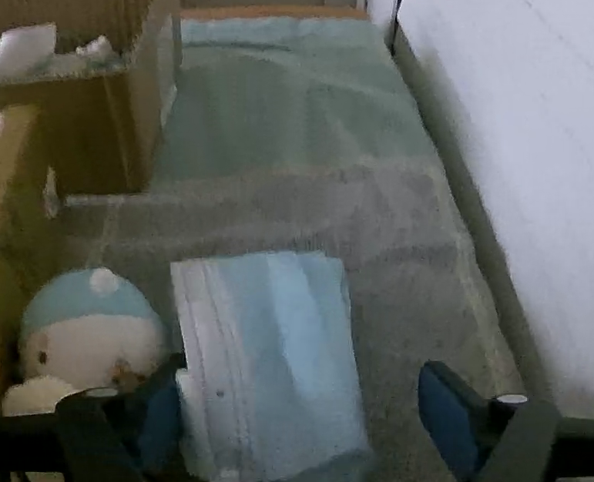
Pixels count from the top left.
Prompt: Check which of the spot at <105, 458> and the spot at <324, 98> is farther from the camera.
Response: The spot at <324, 98>.

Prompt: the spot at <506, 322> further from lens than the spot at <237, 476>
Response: Yes.

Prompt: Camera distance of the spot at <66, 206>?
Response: Around 24.4 cm.

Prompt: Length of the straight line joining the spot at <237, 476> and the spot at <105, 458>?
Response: Around 4.7 cm.

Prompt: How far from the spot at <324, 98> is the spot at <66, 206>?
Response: Around 15.1 cm.

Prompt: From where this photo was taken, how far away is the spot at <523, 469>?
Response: Around 7.0 cm.

